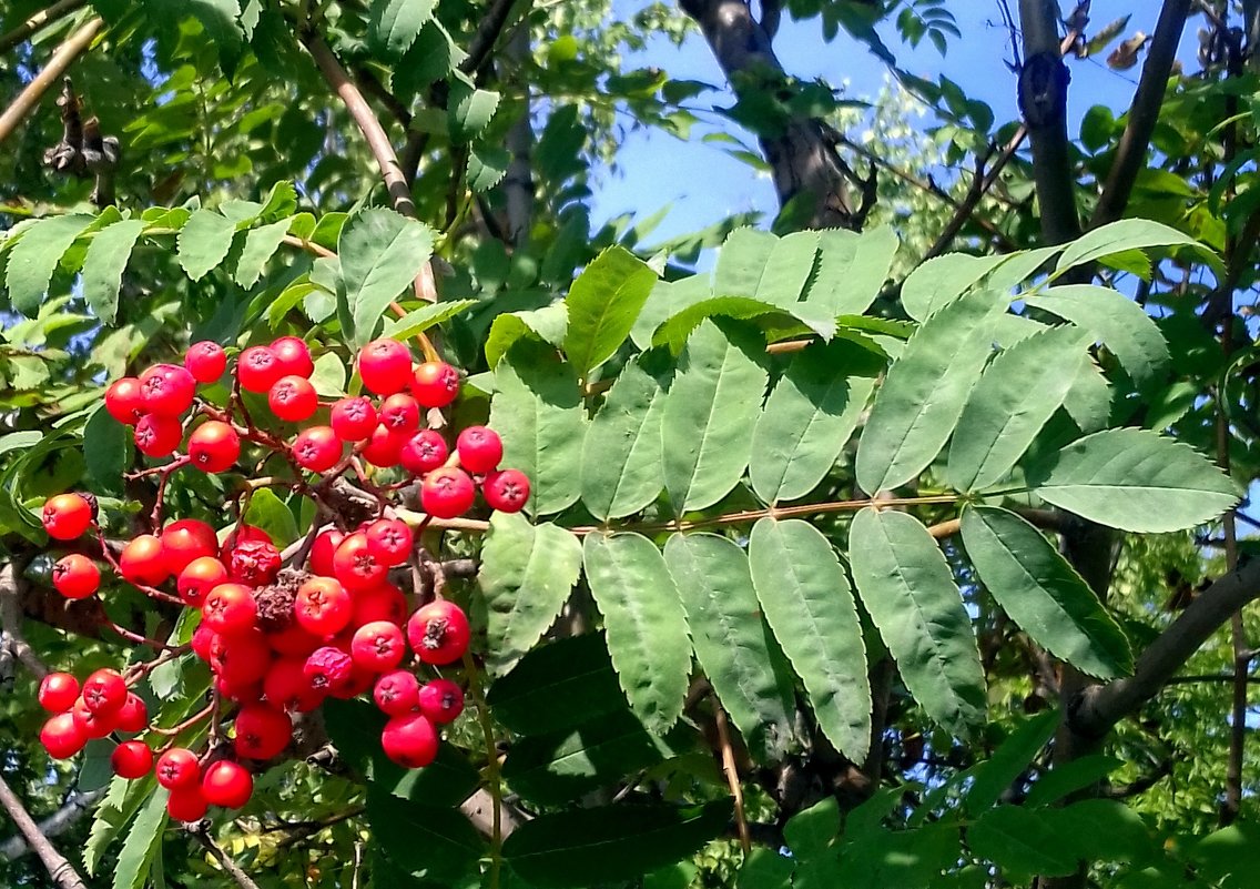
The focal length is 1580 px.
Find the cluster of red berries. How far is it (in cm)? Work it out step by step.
Location: (255, 586)
Edges: (141, 776), (425, 363)
Size in the image = √((425 − 141)² + (776 − 363)²) = 501 px
Physical size ≈ 9.0 cm
Distance = focal length × physical size ÷ size in the image = 1580 × 9.0 ÷ 501 = 28.4 cm
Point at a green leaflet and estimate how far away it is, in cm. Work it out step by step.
Location: (814, 627)
Edges: (771, 518), (862, 758)
Size in the image = √((862 − 771)² + (758 − 518)²) = 257 px
Physical size ≈ 4.3 cm
Distance = focal length × physical size ÷ size in the image = 1580 × 4.3 ÷ 257 = 26.4 cm
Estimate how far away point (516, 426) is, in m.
0.29
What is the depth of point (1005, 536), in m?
0.27
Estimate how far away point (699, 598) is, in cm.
27.5
